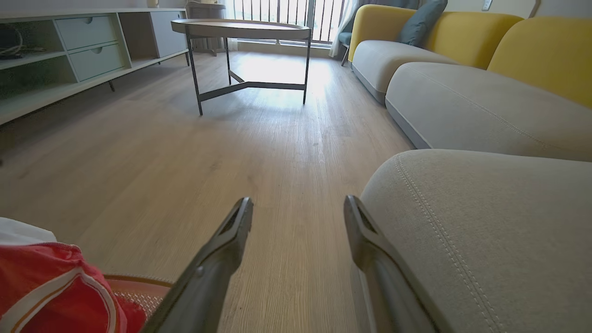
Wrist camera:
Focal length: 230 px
[request] Looking at this photo, is the low cabinet near (60, 51) or the grey seat near (485, 222) farther from where the picture was taken? Tell me briefly.
[reply] The low cabinet is more distant.
[request] depth of the point at (476, 268)
I need it in millimetres. Tell me briefly.
[reply] 232mm, roughly.
[request] The yellow-backed sofa near (462, 32) — depth? I need it in millimetres. Tell me briefly.
[reply] It's 1581mm away.
[request] Quick one: the point at (242, 27) or the point at (532, 190), which is farther out from the camera? Tell me briefly.
[reply] The point at (242, 27) is the more distant one.
[request] how far the yellow-backed sofa near (462, 32) from the grey seat near (485, 222)
I need it in millimetres. Tell me briefly.
[reply] Roughly 1940mm in a straight line.
[request] What's the distance from my viewpoint to the point at (324, 36)? I need it in millimetres. Tell me briefly.
[reply] Maybe 3577mm.
[request] Between the point at (159, 57) and the round side table near (240, 27), which is further from where the shot was taken? Tell me briefly.
[reply] It would be the point at (159, 57).
[request] Estimate, in the real 3D scene, the distance from the low cabinet near (60, 51) to the round side table near (240, 27). I need it in millimetres. Tell me briefly.
[reply] Roughly 900mm.
